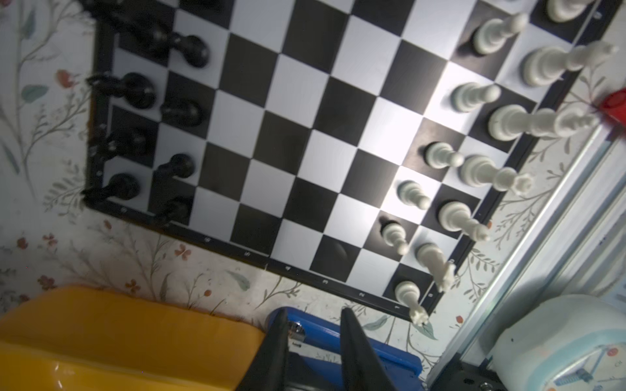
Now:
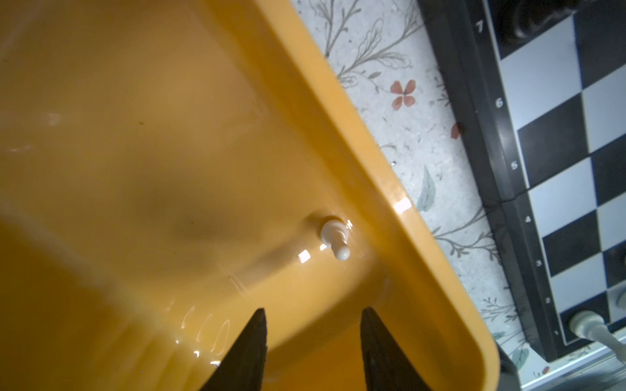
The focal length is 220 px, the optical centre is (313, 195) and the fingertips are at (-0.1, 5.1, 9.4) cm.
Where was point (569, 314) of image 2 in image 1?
[390, 291]
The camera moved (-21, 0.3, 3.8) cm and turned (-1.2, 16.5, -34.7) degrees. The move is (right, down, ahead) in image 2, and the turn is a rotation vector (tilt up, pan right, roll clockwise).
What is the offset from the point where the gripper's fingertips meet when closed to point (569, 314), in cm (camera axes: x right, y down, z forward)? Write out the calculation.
Same point in image 1: (390, 291)
Lens distortion: small
Corrected for the turn = (390, 291) rotated by (1.2, -16.5, 34.7) degrees = (263, 292)
Disparity in x = 263 - 569 = -306 px
Pixels from centre = 263 - 313 = -50 px
Depth = (focal length * move right - pixels from centre * move ahead) / disparity = (220 * (-21) - (-50) * 3.8) / (-306) = (-4620 - (-190)) / (-306) = -4430 / (-306) = 14.5 cm
Right of the camera: about 16.9 cm
Down from the camera: about 7.4 cm
From the fingertips = (right, down, depth) - fingertips = (16.9, 7.4, 14.5) - (-0.1, 5.1, 9.4) = (17.0, 2.3, 5.1) cm
If I closed now, would that point be between the fingertips? no
